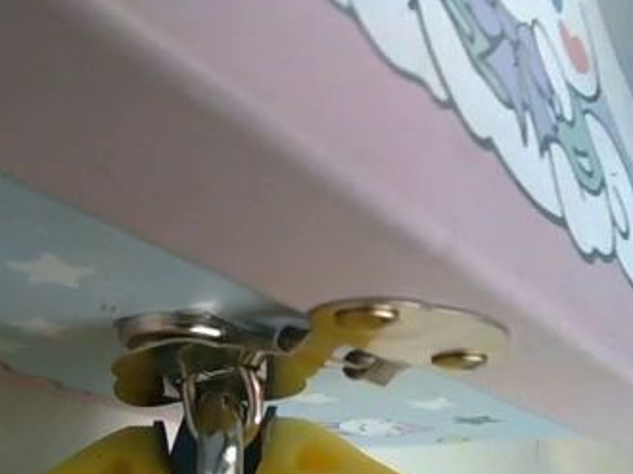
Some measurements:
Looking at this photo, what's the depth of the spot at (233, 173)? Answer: roughly 4.6 centimetres
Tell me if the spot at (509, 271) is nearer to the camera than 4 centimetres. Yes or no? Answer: no
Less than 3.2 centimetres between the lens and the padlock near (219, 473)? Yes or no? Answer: no
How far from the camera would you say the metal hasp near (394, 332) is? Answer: roughly 7.3 centimetres
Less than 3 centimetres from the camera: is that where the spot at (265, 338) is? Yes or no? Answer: no
